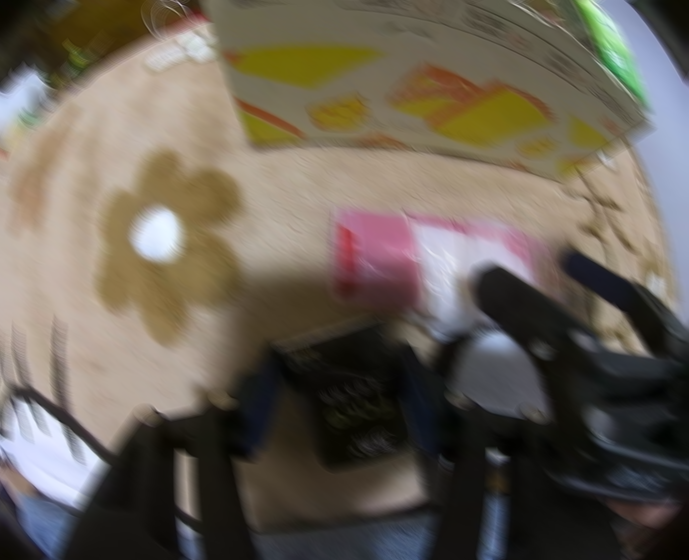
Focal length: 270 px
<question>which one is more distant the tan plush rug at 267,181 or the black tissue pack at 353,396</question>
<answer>the tan plush rug</answer>
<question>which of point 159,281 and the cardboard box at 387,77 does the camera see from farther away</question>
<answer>point 159,281</answer>
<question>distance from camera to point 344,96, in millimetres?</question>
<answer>99 mm</answer>
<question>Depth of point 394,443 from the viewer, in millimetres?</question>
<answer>101 mm</answer>
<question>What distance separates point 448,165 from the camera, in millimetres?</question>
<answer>144 mm</answer>
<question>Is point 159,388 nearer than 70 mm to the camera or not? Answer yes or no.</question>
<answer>no</answer>
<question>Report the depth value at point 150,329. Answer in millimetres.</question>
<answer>116 mm</answer>
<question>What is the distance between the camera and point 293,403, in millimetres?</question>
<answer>118 mm</answer>
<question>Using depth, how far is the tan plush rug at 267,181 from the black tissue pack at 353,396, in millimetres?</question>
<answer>115 mm</answer>
